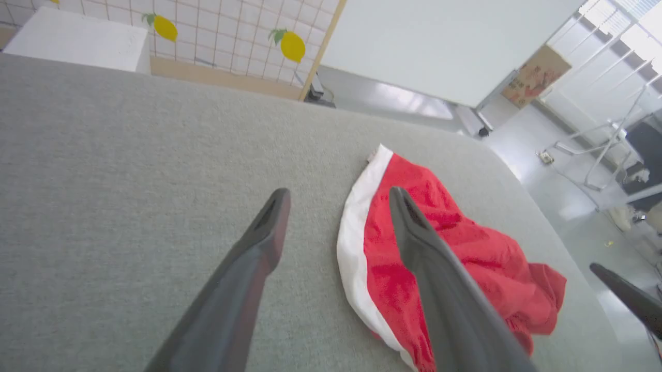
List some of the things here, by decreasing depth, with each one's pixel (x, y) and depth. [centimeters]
1. brown cardboard box: [546, 66], 217.8 cm
2. white whiteboard: [456, 51], 116.6 cm
3. red cloth: [529, 297], 23.1 cm

